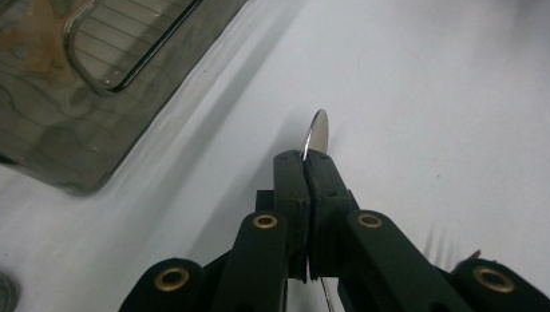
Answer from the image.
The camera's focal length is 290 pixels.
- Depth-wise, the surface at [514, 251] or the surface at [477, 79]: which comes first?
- The surface at [514, 251].
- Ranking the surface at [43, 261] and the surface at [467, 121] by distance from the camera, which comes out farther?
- The surface at [467, 121].
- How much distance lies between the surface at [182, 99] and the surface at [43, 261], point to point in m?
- ~0.087 m.
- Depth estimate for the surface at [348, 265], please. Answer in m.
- ~0.071 m.
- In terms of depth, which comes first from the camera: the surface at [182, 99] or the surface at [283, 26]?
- The surface at [182, 99].
